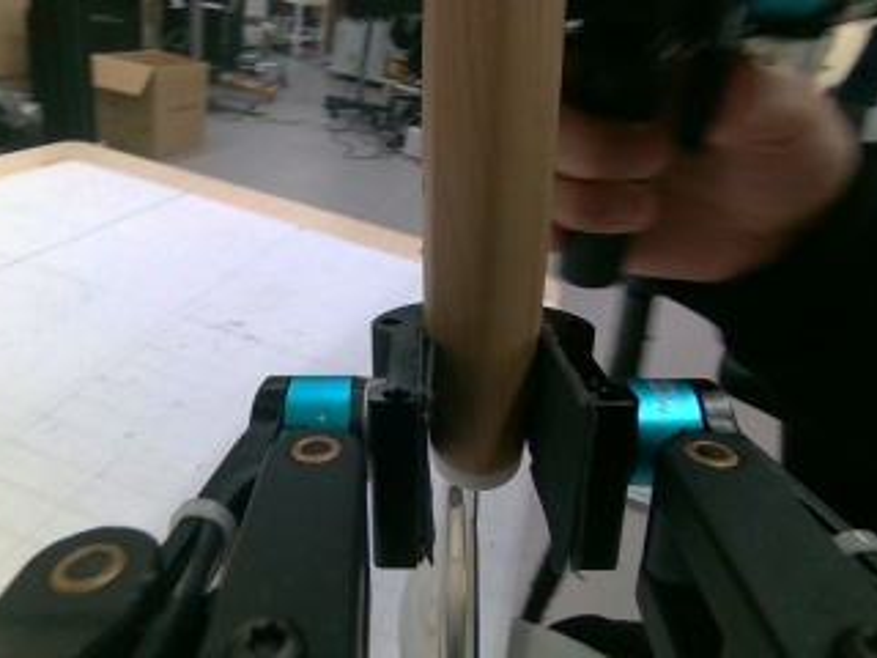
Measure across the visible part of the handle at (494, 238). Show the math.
Actual size ≈ 1.6 cm
Endpoints: (426, 238), (549, 238)
Size in the image = 549 - 426 = 123 px
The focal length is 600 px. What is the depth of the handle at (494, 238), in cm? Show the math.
Distance = focal length × actual size / size in the image = 600 × 1.6 / 123 = 7.8 cm
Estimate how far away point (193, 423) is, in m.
0.310
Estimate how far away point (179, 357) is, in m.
0.356
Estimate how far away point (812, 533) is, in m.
0.058
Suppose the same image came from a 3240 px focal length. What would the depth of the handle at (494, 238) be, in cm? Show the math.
Distance = focal length × actual size / size in the image = 3240 × 1.6 / 123 = 42.1 cm
